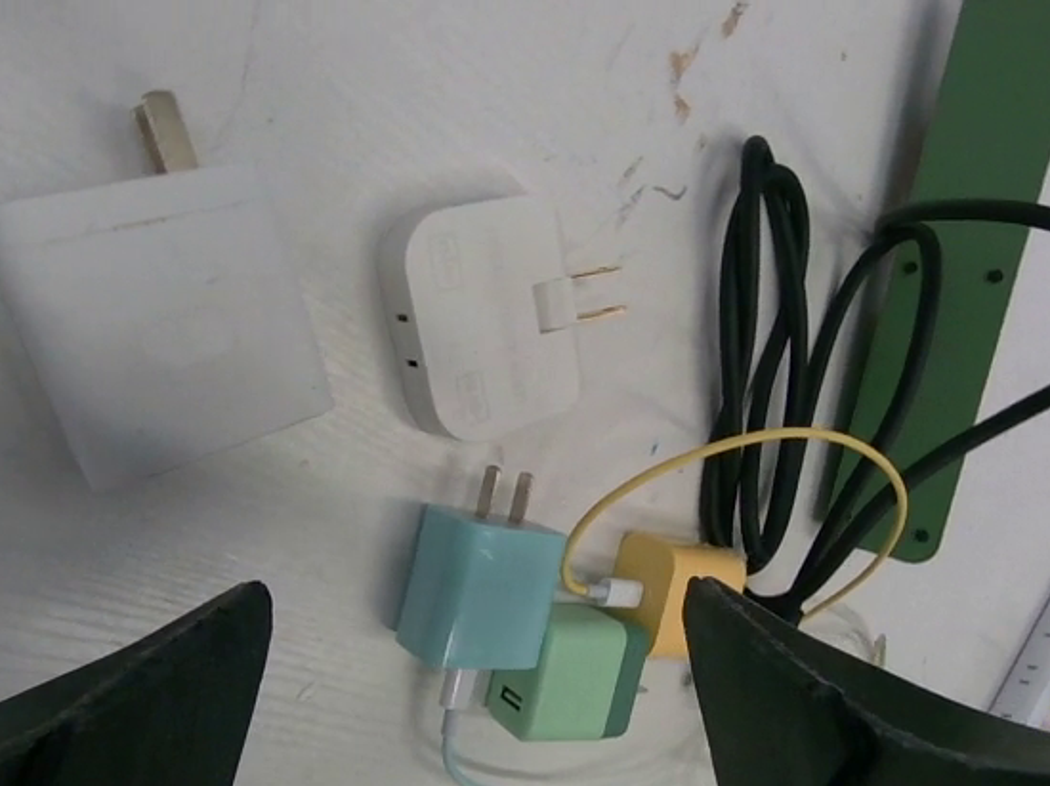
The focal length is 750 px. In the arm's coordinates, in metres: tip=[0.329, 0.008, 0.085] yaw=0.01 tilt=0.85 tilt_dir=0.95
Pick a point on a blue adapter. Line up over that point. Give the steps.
Blue adapter: at (480, 582)
Where the gripper would land: (340, 509)
Offset right in the image: about 0.030 m
Offset up in the image: about -0.019 m
Image right, in the arm's axes = (cos(yaw), sin(yaw)) = (cos(0.01), sin(0.01)) = (1.000, 0.010)
Image up, in the arm's axes = (-sin(yaw), cos(yaw)) = (-0.010, 1.000)
Move = offset right * image right + offset up * image up = 0.030 * (1.000, 0.010) + (-0.019) * (-0.010, 1.000) = (0.030, -0.019) m
Target = tip + move = (0.329, 0.008) + (0.030, -0.019) = (0.359, -0.011) m
Distance to move = sqrt(0.030^2 + (-0.019)^2) = 0.036 m
Lined up before moving (within 0.02 m)? 0.036 >= 0.02, so no
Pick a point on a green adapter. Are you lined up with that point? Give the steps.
Green adapter: at (566, 678)
Where the gripper would land: (340, 509)
Offset right in the image: about 0.063 m
Offset up in the image: about -0.059 m
Image right, in the arm's axes = (cos(yaw), sin(yaw)) = (cos(0.01), sin(0.01)) = (1.000, 0.010)
Image up, in the arm's axes = (-sin(yaw), cos(yaw)) = (-0.010, 1.000)
Move = offset right * image right + offset up * image up = 0.063 * (1.000, 0.010) + (-0.059) * (-0.010, 1.000) = (0.064, -0.058) m
Target = tip + move = (0.329, 0.008) + (0.064, -0.058) = (0.393, -0.050) m
Distance to move = sqrt(0.064^2 + (-0.058)^2) = 0.086 m
Lined up (within 0.02 m)? 0.086 >= 0.02, so no
